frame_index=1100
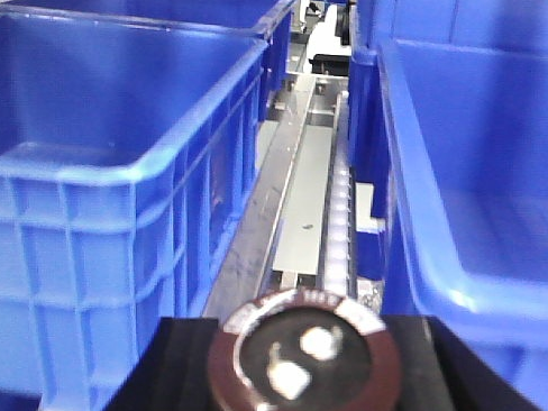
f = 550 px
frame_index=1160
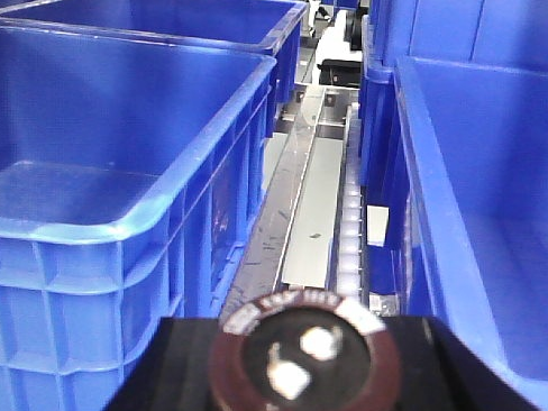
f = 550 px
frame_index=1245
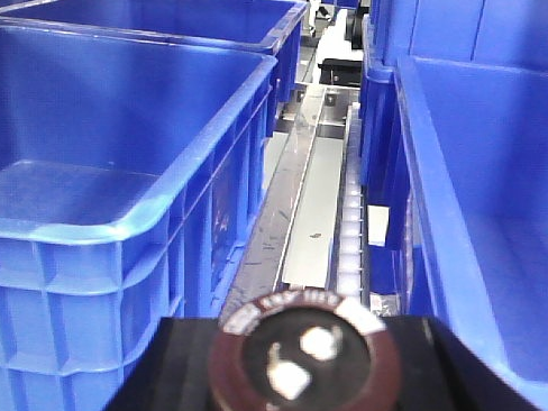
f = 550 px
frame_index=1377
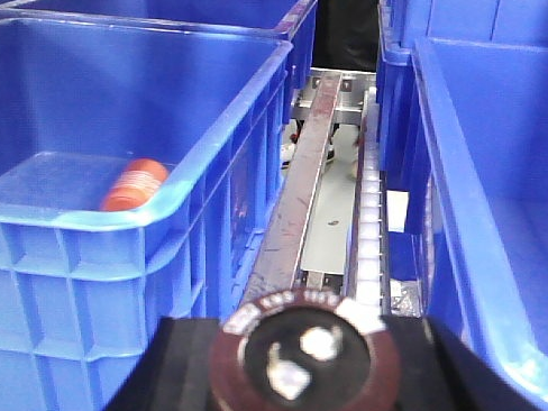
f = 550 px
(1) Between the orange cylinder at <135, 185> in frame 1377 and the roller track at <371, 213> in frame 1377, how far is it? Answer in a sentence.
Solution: It comes to 25.1 cm.
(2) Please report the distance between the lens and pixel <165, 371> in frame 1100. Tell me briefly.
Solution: Somewhere near 9.3 cm.
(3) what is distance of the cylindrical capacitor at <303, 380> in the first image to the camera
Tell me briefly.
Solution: 8.3 cm from the camera.
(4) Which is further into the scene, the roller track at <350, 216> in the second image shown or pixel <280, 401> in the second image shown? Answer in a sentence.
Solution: The roller track at <350, 216> in the second image shown sits farther back.
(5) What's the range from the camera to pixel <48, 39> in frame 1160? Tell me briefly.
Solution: Depth: 61.3 cm.
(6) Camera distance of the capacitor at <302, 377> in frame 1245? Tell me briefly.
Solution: About 8.4 cm.
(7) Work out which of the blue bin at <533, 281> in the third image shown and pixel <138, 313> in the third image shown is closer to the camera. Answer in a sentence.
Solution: That would be pixel <138, 313> in the third image shown.
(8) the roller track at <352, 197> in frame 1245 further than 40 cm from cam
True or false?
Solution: true
